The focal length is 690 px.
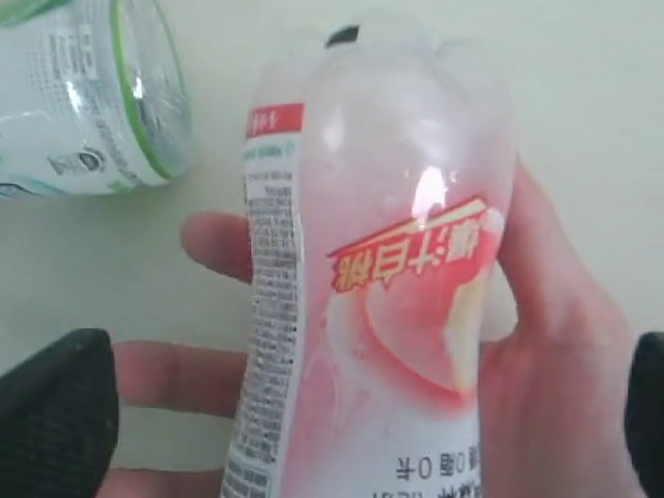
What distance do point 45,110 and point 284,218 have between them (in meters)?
0.118

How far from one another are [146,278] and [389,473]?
167 millimetres

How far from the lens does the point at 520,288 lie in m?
0.172

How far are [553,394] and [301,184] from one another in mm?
82

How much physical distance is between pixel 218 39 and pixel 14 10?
8.3cm

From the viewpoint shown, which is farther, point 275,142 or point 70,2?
point 70,2

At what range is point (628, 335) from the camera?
0.165 m

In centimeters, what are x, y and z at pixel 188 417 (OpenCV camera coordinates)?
(-5.0, 5.9, 25.4)

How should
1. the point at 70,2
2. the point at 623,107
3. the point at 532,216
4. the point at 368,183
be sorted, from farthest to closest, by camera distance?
the point at 623,107
the point at 70,2
the point at 532,216
the point at 368,183

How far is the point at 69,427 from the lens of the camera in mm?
107

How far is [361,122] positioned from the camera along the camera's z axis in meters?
0.121

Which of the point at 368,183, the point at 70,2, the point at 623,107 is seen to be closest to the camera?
the point at 368,183

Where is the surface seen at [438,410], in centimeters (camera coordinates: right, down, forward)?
(1.9, 2.8, 12.2)

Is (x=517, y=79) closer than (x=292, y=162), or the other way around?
(x=292, y=162)

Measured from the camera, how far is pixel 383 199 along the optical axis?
11.9 cm

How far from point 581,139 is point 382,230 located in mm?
166

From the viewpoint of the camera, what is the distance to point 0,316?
26.7cm

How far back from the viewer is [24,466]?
96 millimetres

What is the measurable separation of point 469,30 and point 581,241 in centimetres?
9.4

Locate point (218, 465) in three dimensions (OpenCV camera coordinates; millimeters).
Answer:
(-39, 74, 251)

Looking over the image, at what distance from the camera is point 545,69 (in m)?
0.261

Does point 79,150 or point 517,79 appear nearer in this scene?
point 79,150

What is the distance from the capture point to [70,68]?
20.5cm
